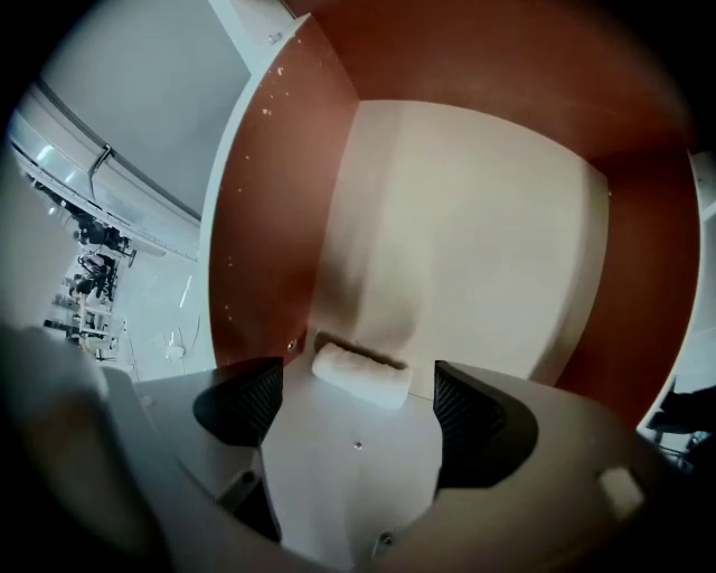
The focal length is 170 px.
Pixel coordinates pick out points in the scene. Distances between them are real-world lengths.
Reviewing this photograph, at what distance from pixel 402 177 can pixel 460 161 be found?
0.051 metres

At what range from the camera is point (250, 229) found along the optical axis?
0.266 ft

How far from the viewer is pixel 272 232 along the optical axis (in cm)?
9.6

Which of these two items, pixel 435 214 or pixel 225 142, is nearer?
pixel 225 142

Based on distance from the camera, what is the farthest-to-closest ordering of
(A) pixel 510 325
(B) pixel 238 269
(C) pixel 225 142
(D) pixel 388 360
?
(D) pixel 388 360 → (A) pixel 510 325 → (B) pixel 238 269 → (C) pixel 225 142

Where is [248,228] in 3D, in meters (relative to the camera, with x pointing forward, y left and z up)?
(0.080, 0.059, 0.027)

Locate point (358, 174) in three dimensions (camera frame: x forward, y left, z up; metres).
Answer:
(0.133, -0.001, 0.091)

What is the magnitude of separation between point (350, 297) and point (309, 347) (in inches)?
3.18

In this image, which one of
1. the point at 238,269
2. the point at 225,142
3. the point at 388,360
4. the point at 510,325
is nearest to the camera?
the point at 225,142

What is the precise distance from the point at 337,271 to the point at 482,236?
0.125m

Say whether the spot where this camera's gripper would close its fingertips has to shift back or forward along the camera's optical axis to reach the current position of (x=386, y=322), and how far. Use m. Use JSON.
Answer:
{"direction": "forward", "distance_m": 0.038}

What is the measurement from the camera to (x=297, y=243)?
0.397ft

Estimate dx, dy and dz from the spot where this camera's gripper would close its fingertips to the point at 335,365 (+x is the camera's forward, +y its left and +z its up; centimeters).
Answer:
(3.5, 1.3, -2.6)

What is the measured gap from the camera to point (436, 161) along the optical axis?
114 mm

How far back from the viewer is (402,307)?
13.8 centimetres

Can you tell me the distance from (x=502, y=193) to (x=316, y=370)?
22.4 cm

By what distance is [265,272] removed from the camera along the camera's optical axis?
10.2 centimetres

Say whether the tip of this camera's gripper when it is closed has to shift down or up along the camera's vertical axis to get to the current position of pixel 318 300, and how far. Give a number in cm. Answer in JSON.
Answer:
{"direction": "up", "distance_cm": 3.1}

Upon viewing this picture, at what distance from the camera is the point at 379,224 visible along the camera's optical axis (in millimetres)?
135

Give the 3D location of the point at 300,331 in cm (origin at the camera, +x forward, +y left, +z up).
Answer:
(16.2, 5.8, -5.5)

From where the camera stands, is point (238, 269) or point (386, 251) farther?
point (386, 251)

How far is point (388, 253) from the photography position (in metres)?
0.135

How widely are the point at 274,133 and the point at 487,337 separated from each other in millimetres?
205

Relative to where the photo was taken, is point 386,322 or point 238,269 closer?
point 238,269

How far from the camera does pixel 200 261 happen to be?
0.211 ft

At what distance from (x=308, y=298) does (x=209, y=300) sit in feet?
0.303

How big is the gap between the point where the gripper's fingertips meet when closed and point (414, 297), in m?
0.071
